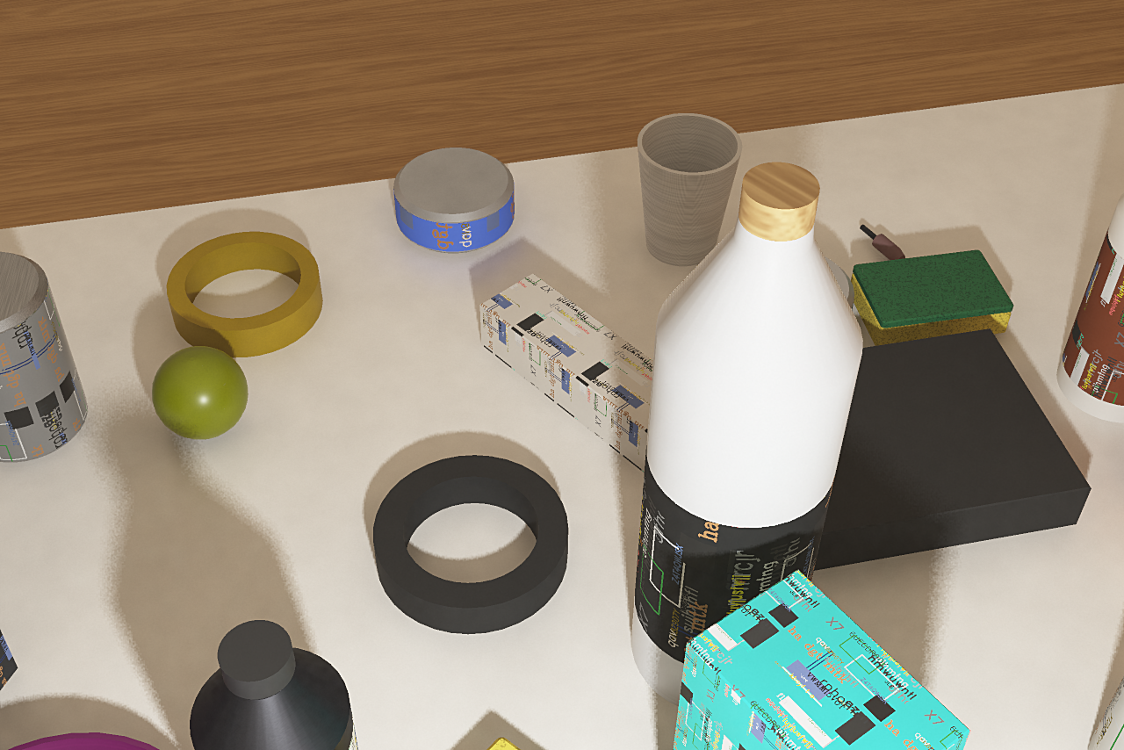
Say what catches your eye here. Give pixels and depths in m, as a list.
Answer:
- box [572, 362]: 0.873 m

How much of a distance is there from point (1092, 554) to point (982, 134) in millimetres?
411

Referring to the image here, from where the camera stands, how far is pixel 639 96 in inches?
87.49

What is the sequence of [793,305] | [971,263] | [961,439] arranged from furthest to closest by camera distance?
1. [971,263]
2. [961,439]
3. [793,305]

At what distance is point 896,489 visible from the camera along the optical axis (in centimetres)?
80.7

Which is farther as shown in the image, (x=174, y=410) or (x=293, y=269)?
(x=293, y=269)

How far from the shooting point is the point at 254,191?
204.2 centimetres

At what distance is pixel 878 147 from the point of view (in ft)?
3.597

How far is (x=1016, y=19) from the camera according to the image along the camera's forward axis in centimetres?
239.4

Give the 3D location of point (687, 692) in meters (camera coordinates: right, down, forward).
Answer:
(0.053, 0.134, 0.600)

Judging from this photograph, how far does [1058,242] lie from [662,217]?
29.2 cm

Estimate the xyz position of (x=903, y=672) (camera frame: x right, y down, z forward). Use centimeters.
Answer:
(13.6, 11.9, 56.9)

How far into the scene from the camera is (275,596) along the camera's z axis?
0.792m

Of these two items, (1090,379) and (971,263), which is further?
(971,263)

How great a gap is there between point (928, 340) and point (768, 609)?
0.357 metres

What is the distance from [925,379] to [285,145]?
1.444 m

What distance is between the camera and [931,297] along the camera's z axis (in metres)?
0.936

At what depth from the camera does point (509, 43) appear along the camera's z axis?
2325 mm
